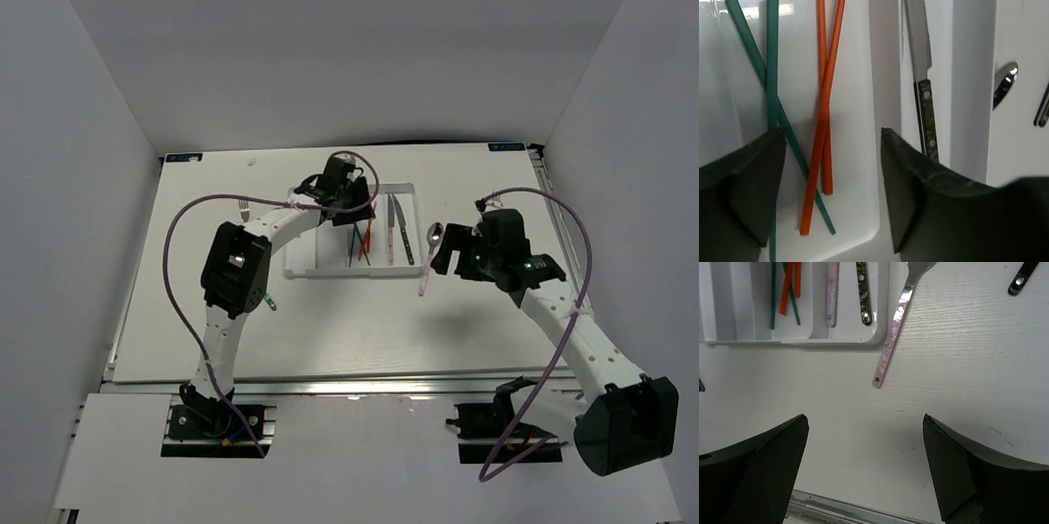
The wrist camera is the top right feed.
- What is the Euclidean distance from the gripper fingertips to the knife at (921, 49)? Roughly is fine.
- About 12 centimeters.
